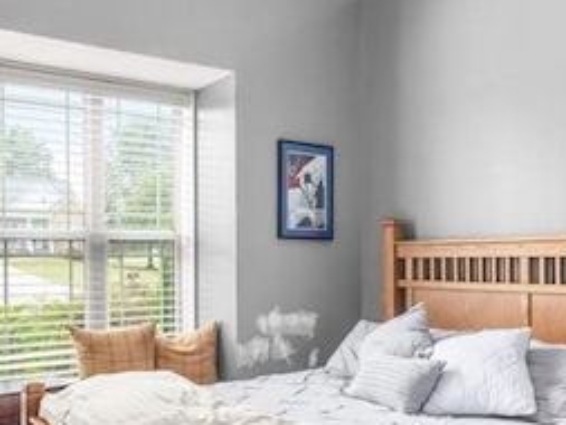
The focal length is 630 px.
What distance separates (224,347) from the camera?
338 cm

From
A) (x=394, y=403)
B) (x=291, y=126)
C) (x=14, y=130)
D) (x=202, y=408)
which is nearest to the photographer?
(x=202, y=408)

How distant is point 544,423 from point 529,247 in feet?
3.35

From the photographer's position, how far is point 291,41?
12.1 feet

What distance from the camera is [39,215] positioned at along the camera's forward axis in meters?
3.07

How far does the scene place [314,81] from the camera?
3793 mm

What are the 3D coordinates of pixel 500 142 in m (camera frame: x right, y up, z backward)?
(1.02, 0.33, -3.38)

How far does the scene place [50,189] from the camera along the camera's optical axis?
3.12 meters

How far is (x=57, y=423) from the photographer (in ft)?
6.90

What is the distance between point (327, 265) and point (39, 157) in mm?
1754

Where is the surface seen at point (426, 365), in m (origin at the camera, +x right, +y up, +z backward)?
(0.53, -0.60, -2.54)

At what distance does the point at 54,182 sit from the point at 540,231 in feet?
7.75

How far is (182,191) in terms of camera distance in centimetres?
367

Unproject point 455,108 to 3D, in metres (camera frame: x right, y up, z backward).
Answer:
(0.85, 0.53, -3.57)

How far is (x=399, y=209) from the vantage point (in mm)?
3772

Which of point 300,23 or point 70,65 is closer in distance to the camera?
point 70,65

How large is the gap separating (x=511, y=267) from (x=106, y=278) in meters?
2.02

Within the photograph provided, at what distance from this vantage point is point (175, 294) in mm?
3602

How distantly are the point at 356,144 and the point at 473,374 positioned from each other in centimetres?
184

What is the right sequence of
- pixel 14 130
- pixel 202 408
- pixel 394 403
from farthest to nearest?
pixel 14 130
pixel 394 403
pixel 202 408

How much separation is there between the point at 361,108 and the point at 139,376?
234cm

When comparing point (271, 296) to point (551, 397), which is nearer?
point (551, 397)

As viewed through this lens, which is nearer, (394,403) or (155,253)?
(394,403)
